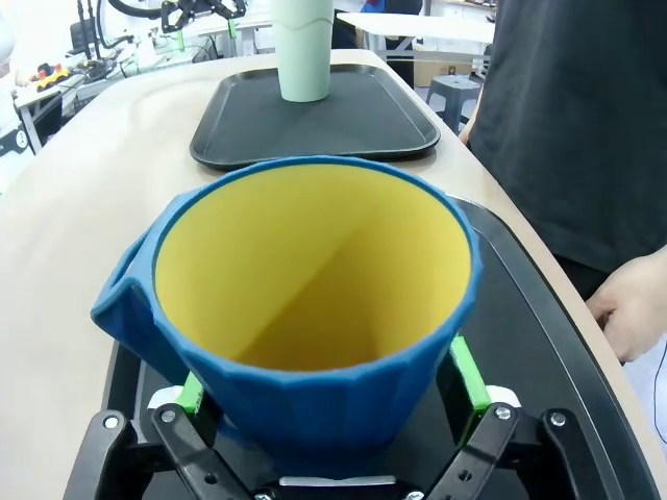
Where in the image can you see a mug? Don't guess: give "n/a" if it isn't shown.
Answer: 323,281
